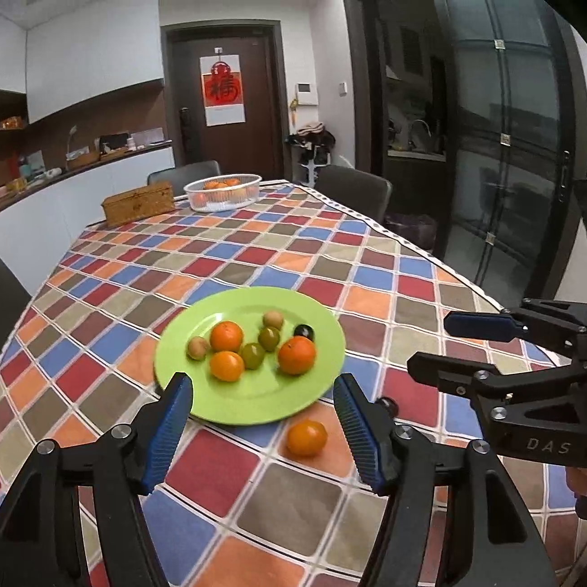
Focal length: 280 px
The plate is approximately 0.215 metres in width.
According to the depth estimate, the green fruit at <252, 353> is 0.293 metres from the camera.
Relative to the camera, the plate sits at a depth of 0.269 metres.
